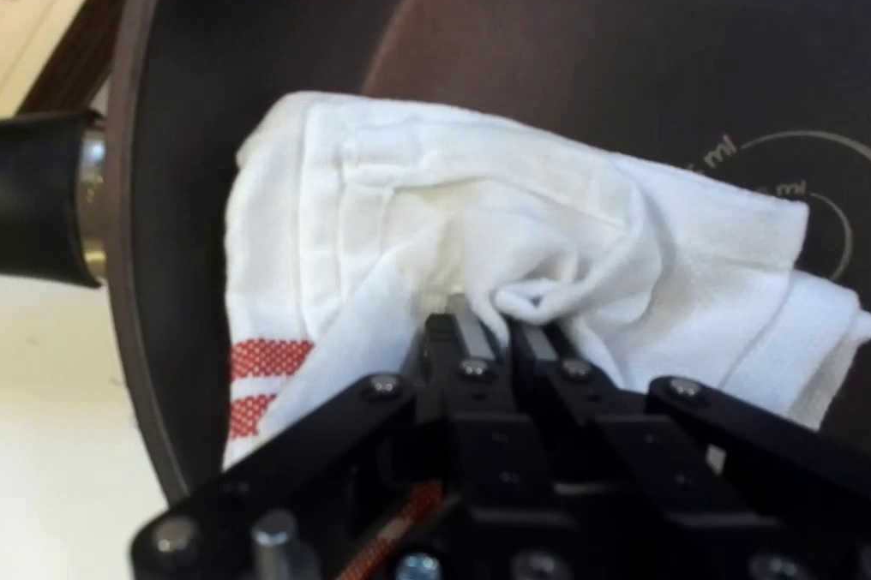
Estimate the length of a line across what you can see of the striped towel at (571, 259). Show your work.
Actual size ≈ 13.6 cm
Endpoints: (225, 282), (803, 244)
Size in pixels = √((803 - 225)² + (282 - 244)²) = 579 px
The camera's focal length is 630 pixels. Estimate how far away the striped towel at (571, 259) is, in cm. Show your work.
Depth = focal length × actual size / size in pixels = 630 × 13.6 / 579 = 14.8 cm
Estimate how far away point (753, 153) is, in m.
0.162
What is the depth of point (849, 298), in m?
0.146
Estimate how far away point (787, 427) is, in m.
0.105
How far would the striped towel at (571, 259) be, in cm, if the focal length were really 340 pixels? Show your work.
Depth = focal length × actual size / size in pixels = 340 × 13.6 / 579 = 8.0 cm
